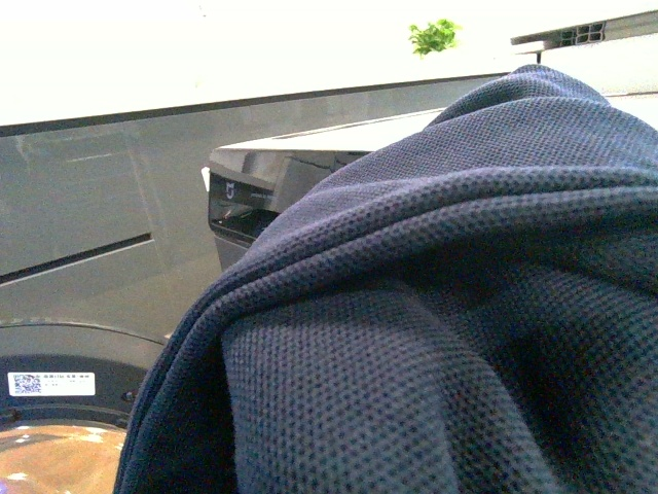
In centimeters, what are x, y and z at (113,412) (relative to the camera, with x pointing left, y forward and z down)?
(21.1, 39.8, 15.7)

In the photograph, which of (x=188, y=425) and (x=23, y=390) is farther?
(x=23, y=390)

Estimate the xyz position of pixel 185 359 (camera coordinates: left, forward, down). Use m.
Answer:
(0.024, 0.069, 0.018)

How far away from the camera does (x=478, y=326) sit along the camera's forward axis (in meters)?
0.067

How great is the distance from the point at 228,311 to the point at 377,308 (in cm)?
2.3

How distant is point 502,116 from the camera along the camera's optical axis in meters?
0.076

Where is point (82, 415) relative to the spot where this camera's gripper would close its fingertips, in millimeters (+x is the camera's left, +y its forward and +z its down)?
(246, 292, 135)

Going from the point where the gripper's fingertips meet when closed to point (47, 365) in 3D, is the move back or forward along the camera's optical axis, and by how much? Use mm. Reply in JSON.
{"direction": "forward", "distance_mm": 279}

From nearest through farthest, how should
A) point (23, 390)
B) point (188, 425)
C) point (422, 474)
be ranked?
point (422, 474)
point (188, 425)
point (23, 390)

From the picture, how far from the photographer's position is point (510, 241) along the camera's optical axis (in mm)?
61

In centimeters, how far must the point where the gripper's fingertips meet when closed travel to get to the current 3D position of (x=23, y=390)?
41.5

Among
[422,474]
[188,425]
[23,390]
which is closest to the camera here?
[422,474]

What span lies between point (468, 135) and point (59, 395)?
446 millimetres

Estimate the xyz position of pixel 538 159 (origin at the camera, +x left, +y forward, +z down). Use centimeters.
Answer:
(-3.4, 6.7, -1.5)

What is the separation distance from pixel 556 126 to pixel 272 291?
5.6 centimetres

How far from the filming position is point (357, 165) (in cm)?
8.7

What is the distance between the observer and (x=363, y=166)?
3.38 inches

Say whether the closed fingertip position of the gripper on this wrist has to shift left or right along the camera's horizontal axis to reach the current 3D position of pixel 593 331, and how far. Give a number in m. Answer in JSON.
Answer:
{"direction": "right", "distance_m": 0.030}

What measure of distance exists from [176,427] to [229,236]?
1.226ft

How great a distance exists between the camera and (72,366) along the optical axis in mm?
385

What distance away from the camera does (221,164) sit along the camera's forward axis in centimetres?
42.6

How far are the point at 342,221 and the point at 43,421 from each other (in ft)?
1.489

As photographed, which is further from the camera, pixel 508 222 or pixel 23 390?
pixel 23 390

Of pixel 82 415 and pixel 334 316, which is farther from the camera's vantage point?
pixel 82 415

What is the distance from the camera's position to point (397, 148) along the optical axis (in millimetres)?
84

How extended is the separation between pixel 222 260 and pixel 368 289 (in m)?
0.419

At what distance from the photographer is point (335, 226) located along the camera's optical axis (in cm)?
6.2
